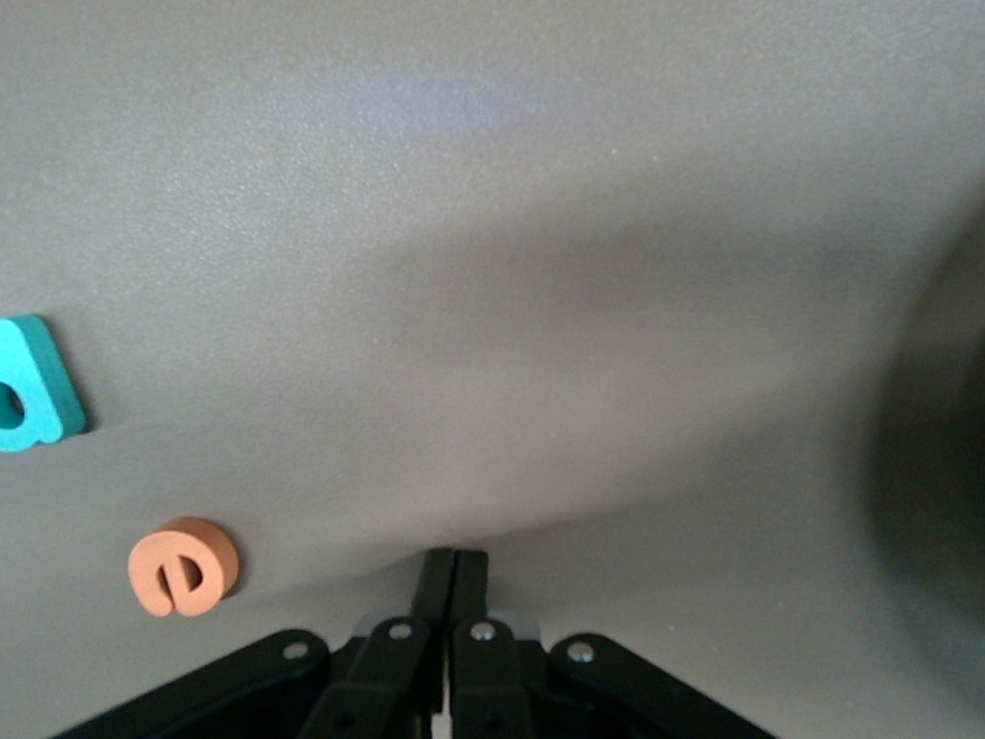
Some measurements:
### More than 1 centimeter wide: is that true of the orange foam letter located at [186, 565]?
yes

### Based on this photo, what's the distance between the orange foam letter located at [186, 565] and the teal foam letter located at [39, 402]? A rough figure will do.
5 centimeters

